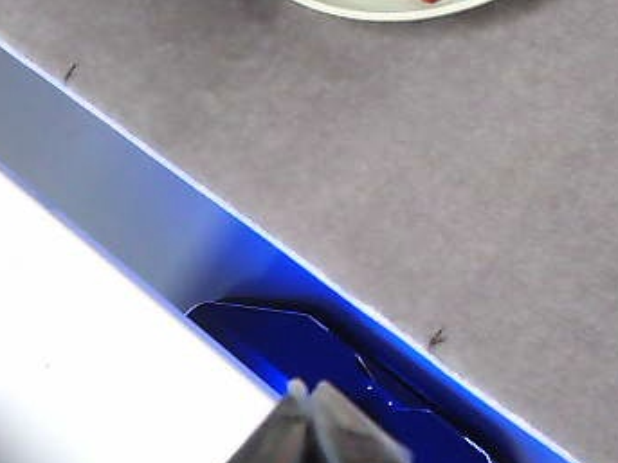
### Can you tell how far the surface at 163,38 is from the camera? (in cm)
about 38.3 cm

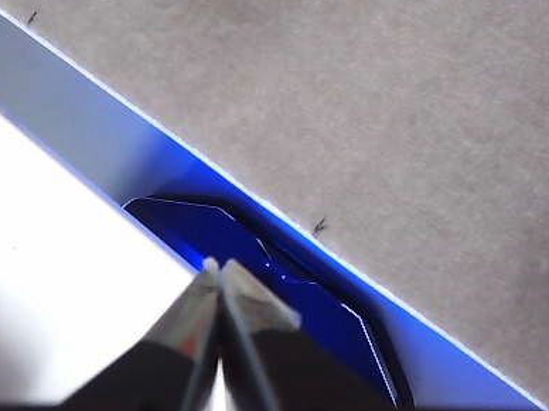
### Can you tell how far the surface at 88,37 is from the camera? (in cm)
about 36.3 cm

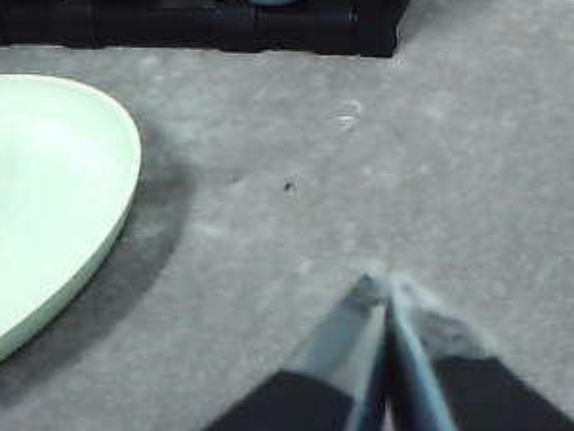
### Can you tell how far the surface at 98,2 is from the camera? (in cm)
about 46.6 cm

